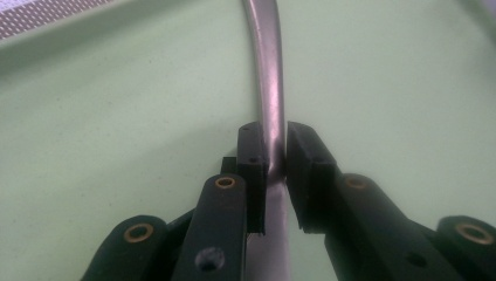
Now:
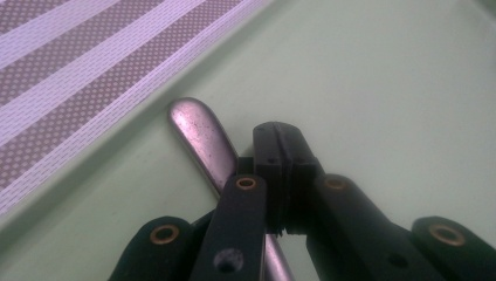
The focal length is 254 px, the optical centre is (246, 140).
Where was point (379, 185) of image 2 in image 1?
[327, 141]
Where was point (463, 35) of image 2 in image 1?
[443, 36]
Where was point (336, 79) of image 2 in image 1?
[302, 41]
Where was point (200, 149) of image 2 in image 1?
moved
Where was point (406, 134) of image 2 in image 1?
[365, 104]
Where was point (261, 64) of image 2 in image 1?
[230, 13]
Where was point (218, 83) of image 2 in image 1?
[184, 19]
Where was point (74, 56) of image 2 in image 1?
out of view
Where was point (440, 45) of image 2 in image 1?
[417, 38]
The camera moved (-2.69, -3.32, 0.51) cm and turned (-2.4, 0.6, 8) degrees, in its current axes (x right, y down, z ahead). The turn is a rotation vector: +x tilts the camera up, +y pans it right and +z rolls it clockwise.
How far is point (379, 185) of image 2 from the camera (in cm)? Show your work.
In image 1: (327, 141)
Lens distortion: small
Without the rotation = (327, 141) rotated by (2.4, -0.6, -8) degrees = (323, 119)
Disparity in y = 119 − 185 = -66 px
Pixels from centre = 119 − 140 = -21 px
Depth = (focal length × move down − pixels from centre × move ahead) / disparity = (254 × (-3.32) − (-21) × 0.51) / (-66) = (-843.28 − (-10.71)) / (-66) = -832.57 / (-66) = 12.6 cm
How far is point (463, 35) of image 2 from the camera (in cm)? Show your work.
In image 1: (443, 36)
Lens distortion: small
Without the rotation = (443, 36) rotated by (2.4, -0.6, -8) degrees = (425, -3)
Disparity in x = 425 − 463 = -38 px
Pixels from centre = 425 − 246 = 179 px
Depth = (focal length × move right − pixels from centre × move ahead) / disparity = (254 × (-2.69) − 179 × 0.51) / (-38) = (-683.26 − 91.29) / (-38) = -774.55 / (-38) = 20.4 cm
